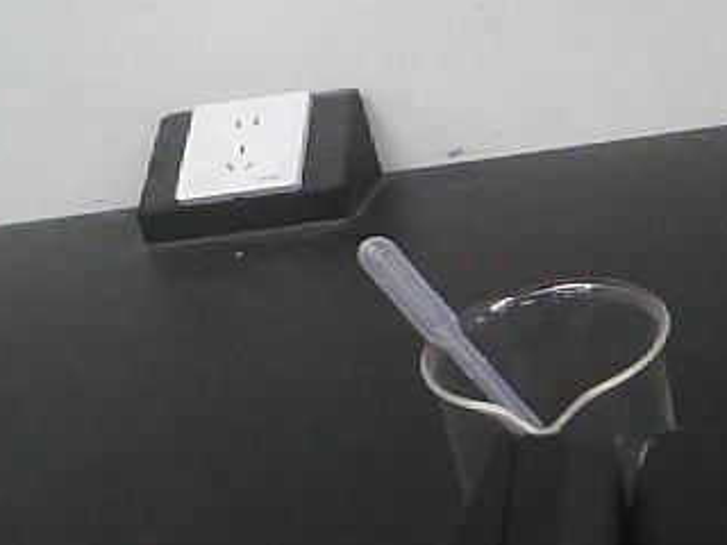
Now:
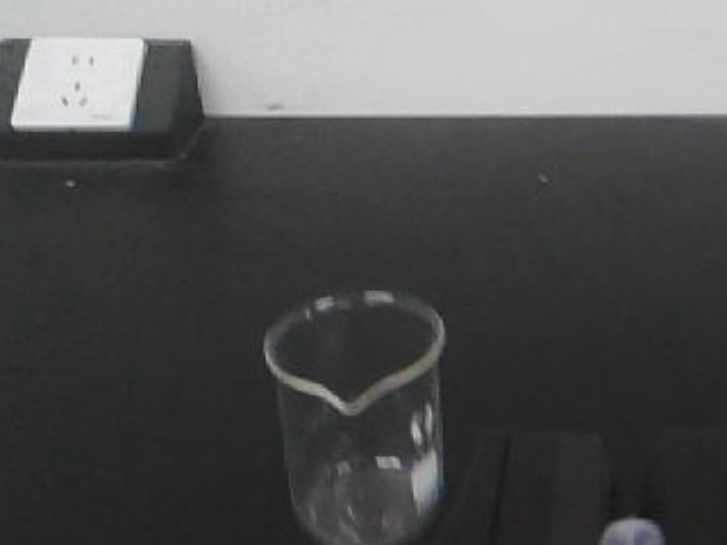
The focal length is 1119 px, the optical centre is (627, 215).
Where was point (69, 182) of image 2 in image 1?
[238, 253]
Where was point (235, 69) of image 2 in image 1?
[409, 117]
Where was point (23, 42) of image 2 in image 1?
[186, 114]
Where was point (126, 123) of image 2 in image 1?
[295, 182]
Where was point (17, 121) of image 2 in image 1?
[182, 195]
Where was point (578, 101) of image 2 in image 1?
out of view
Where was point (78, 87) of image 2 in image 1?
[243, 151]
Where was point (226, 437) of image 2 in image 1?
[405, 508]
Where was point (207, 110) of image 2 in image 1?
[385, 165]
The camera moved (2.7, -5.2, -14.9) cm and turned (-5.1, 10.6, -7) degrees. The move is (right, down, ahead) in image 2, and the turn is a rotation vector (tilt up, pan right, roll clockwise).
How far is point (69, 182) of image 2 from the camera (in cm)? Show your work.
Match in image 1: (238, 253)
Lens distortion: small
Corrected for the turn = (238, 253) rotated by (5.1, -10.6, 7) degrees = (-10, 87)
Parallax in y = 87 - 182 = -95 px
Pixels from centre = 87 - 215 = -128 px
Depth = (focal length * move down - pixels from centre * move ahead) / parallax = (1119 * (-5.2) - (-128) * (-14.9)) / (-95) = (-5818.8 - 1907.2) / (-95) = -7726 / (-95) = 81.3 cm
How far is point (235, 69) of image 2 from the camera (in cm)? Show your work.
Match in image 1: (409, 117)
Lens distortion: small
Corrected for the turn = (409, 117) rotated by (5.1, -10.6, 7) degrees = (200, -34)
Parallax in y = -34 - 69 = -103 px
Pixels from centre = -34 - 215 = -249 px
Depth = (focal length * move down - pixels from centre * move ahead) / parallax = (1119 * (-5.2) - (-249) * (-14.9)) / (-103) = (-5818.8 - 3710.1) / (-103) = -9528.9 / (-103) = 92.5 cm
